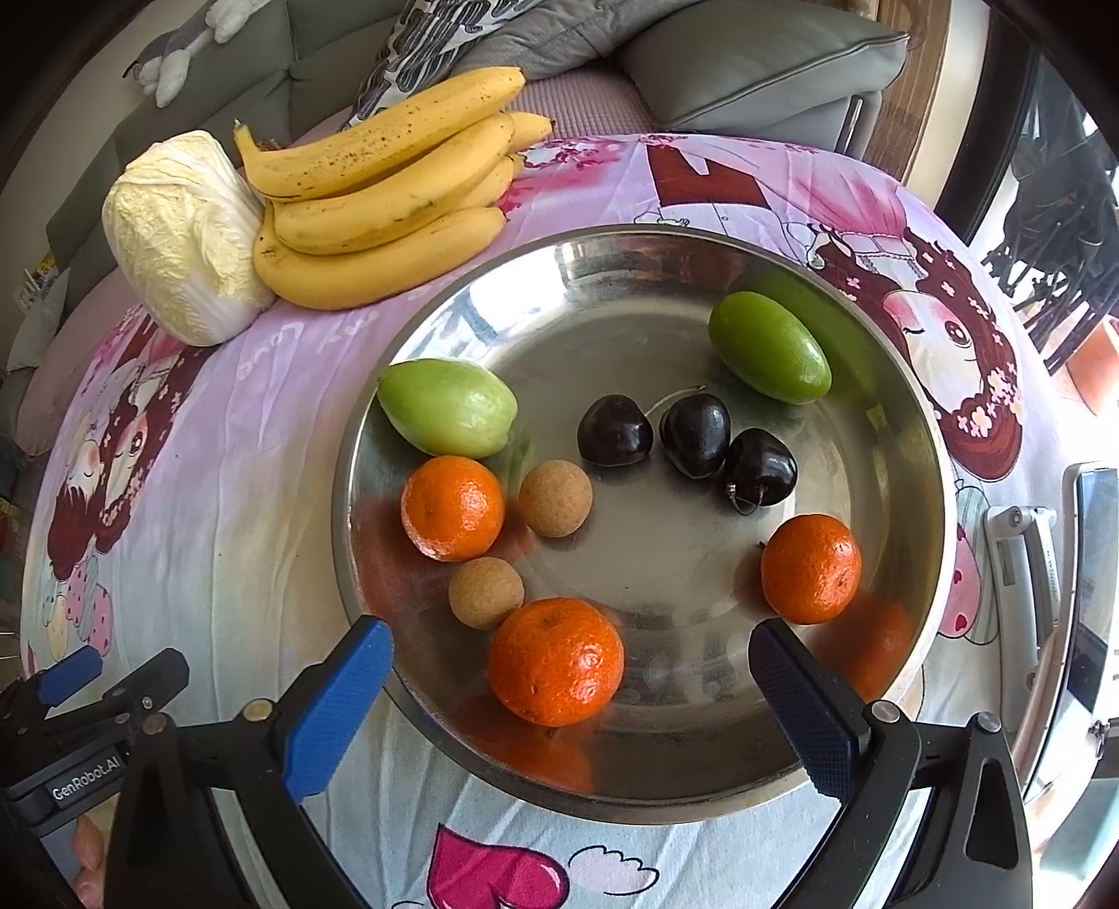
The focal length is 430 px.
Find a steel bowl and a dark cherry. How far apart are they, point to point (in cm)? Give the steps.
Steel bowl: pixel (580, 317), depth ≈ 19.7 cm
Dark cherry: pixel (615, 433), depth ≈ 15.7 cm
Gap in the image plane ≈ 6.5 cm
Depth gap = 19.7 − 15.7 = 4.0 cm
Distance = √(gap in the image plane² + depth gap²) = √(6.5² + 4.0²) = 7.6 cm
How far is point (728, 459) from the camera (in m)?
0.15
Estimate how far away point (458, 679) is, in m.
0.13
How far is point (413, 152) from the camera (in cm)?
18.4
